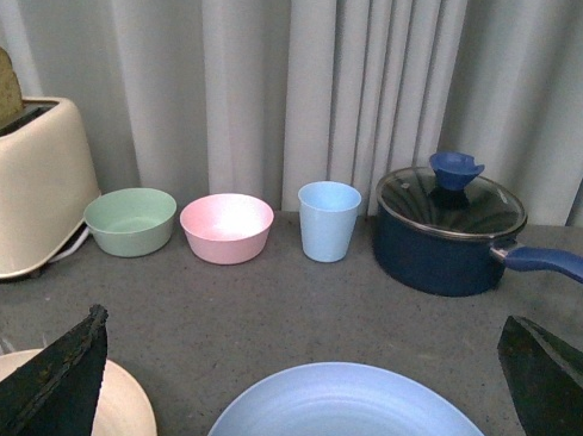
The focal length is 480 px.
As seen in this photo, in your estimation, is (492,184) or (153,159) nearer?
(492,184)

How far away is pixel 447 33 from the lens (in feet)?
1.82

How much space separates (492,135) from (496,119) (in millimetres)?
20

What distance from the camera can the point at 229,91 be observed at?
595 millimetres

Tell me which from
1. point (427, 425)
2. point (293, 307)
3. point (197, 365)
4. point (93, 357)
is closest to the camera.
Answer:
point (93, 357)

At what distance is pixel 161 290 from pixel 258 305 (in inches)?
4.40

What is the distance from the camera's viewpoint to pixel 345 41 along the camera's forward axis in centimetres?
56.2

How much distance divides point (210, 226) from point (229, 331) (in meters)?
0.19

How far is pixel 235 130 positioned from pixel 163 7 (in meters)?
0.17

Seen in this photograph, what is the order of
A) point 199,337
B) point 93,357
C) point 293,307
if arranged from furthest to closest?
1. point 293,307
2. point 199,337
3. point 93,357

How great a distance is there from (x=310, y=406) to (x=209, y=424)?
0.09 meters

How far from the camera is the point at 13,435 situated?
0.210ft

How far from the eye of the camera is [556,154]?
63.7 cm

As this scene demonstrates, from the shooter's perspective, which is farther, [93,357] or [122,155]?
[122,155]

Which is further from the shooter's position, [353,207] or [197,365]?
[353,207]

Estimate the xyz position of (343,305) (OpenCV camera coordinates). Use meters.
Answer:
(0.056, 0.095, 0.520)

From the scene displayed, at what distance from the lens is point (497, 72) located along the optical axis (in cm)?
59.2

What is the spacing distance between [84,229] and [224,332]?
273mm

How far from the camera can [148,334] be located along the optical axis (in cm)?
46.7

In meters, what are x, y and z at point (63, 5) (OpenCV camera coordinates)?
(-0.289, -0.270, 0.583)

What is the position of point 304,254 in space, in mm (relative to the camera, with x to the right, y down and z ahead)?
(15, 46, 599)

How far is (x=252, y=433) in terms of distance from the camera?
0.37 m

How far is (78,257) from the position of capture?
572 millimetres
